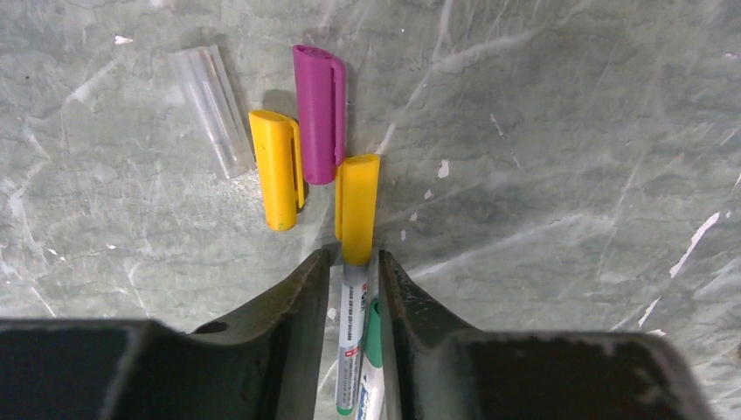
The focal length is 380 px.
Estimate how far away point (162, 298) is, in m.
0.169
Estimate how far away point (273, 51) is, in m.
0.113
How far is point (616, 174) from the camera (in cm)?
12.9
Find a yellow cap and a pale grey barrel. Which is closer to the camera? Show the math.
Yellow cap: at (357, 206), depth: about 12.9 cm
Pale grey barrel: at (352, 332), depth: about 16.0 cm
Depths: 12.9 < 16.0
Answer: yellow cap
